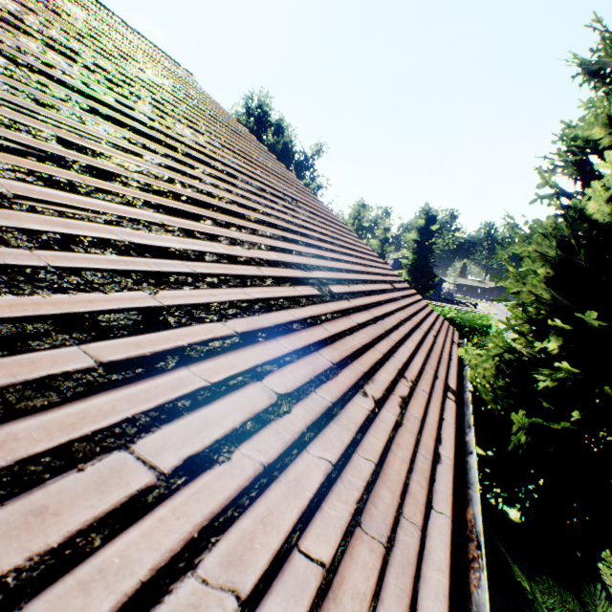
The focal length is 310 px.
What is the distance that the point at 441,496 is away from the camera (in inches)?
77.6

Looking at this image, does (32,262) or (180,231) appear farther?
(180,231)

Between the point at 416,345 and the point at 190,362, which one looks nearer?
the point at 190,362

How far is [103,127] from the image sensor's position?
2.03m

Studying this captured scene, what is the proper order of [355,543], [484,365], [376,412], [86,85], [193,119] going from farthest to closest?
1. [484,365]
2. [193,119]
3. [86,85]
4. [376,412]
5. [355,543]

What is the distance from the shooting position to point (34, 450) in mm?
741

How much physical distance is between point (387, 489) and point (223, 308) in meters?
1.30

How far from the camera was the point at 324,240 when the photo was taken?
4.46m

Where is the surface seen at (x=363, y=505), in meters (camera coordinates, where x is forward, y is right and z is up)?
(1.42, 0.27, -0.92)

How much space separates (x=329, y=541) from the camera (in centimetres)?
116

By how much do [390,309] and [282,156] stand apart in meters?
50.8

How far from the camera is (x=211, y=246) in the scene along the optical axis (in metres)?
2.01

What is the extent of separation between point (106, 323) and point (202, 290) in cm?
57

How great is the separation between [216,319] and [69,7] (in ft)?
13.6

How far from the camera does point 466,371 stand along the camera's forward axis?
18.2 feet

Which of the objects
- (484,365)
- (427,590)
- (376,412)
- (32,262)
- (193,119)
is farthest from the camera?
(484,365)

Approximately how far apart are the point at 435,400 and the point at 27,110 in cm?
380

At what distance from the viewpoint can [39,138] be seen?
4.95ft

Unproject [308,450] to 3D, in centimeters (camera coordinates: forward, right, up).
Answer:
(140, 1, -66)

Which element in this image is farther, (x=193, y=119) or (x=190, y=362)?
(x=193, y=119)

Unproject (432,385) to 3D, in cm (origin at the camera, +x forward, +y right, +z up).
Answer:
(347, 144, -91)

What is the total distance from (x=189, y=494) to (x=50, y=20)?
3.89m

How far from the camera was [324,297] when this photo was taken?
9.43 feet
